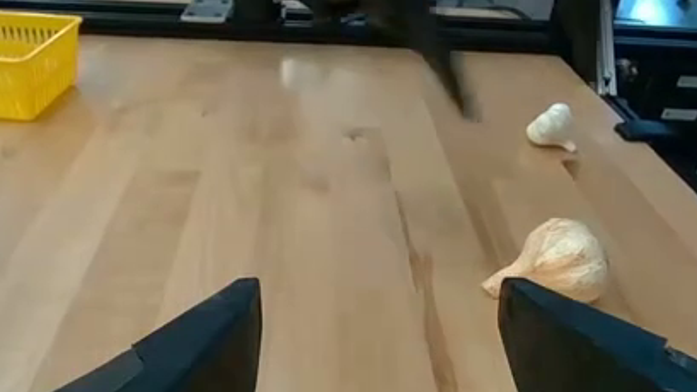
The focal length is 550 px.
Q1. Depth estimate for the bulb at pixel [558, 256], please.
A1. ~11.6 in

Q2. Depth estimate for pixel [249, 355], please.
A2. ~3.6 in

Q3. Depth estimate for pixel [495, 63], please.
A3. ~24.8 in

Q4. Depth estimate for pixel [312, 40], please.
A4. ~25.2 in

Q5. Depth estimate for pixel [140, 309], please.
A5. ~11.2 in

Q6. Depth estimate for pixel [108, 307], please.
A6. ~11.2 in

